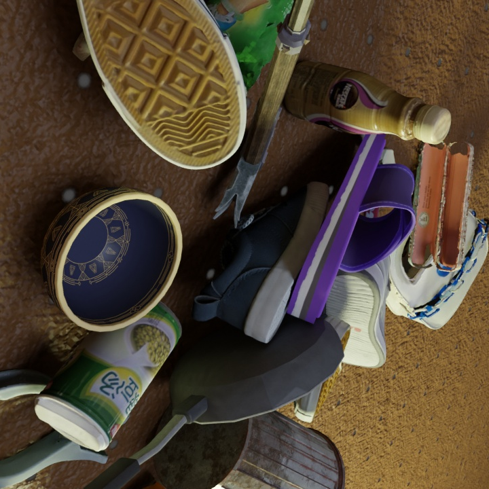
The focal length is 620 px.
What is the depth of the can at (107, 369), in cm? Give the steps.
Opposite edges: (159, 303), (67, 439)
True size parallel to the image plane ~ 13.6 cm
Size in the image = sqrt((159 - 67)**2 + (439 - 303)**2) = 164 px
Depth = focal length * true size / size in the image = 620 * 13.6 / 164 = 51.4 cm
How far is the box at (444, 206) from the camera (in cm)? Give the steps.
Opposite edges: (452, 143), (437, 267)
True size parallel to the image plane ~ 17.5 cm
Size in the image = sqrt((452 - 437)**2 + (267 - 143)**2) = 125 px
Depth = focal length * true size / size in the image = 620 * 17.5 / 125 = 86.8 cm
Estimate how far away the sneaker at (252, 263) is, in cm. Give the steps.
Opposite edges: (314, 182), (251, 338)
True size parallel to the image plane ~ 17.0 cm
Size in the image = sqrt((314 - 251)**2 + (338 - 182)**2) = 168 px
Depth = focal length * true size / size in the image = 620 * 17.0 / 168 = 62.7 cm
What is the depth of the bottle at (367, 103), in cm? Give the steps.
Opposite edges: (288, 85), (449, 129)
True size parallel to the image plane ~ 15.9 cm
Size in the image = sqrt((449 - 288)**2 + (129 - 85)**2) = 167 px
Depth = focal length * true size / size in the image = 620 * 15.9 / 167 = 59.0 cm
